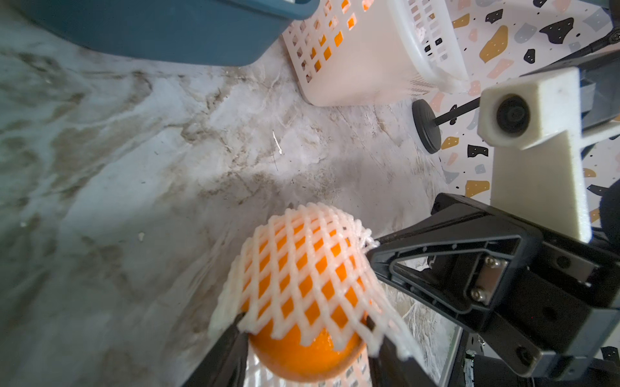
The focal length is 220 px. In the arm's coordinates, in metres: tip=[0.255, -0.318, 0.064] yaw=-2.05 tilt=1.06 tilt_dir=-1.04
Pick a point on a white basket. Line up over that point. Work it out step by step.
White basket: pixel (373, 53)
Going straight down, the gripper lands at: (306, 324)
Offset right in the picture ≈ 0.024 m
Offset up in the picture ≈ 0.143 m
Picture right, in the arm's axes = (cos(yaw), sin(yaw)) = (cos(-2.05), sin(-2.05)) = (-0.461, -0.887)
Picture up, in the arm's axes = (-sin(yaw), cos(yaw)) = (0.887, -0.461)
Move = offset right * picture right + offset up * picture up = 0.024 * (-0.461, -0.887) + 0.143 * (0.887, -0.461) = (0.116, -0.087) m
New position = tip + move = (0.255, -0.318) + (0.116, -0.087) = (0.371, -0.405) m
Distance to move = sqrt(0.116^2 + (-0.087)^2) = 0.145 m
Lined up to begin with (within 0.02 m)? 0.145 >= 0.02, so no
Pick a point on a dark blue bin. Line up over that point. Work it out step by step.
Dark blue bin: pixel (218, 33)
Going straight down, the gripper lands at: (306, 324)
Offset right in the picture ≈ -0.054 m
Offset up in the picture ≈ 0.128 m
Picture right, in the arm's axes = (cos(yaw), sin(yaw)) = (cos(-2.05), sin(-2.05)) = (-0.461, -0.887)
Picture up, in the arm's axes = (-sin(yaw), cos(yaw)) = (0.887, -0.461)
Move = offset right * picture right + offset up * picture up = -0.054 * (-0.461, -0.887) + 0.128 * (0.887, -0.461) = (0.138, -0.011) m
New position = tip + move = (0.255, -0.318) + (0.138, -0.011) = (0.393, -0.329) m
Distance to move = sqrt(0.138^2 + (-0.011)^2) = 0.138 m
Lined up to begin with (within 0.02 m)? 0.138 >= 0.02, so no
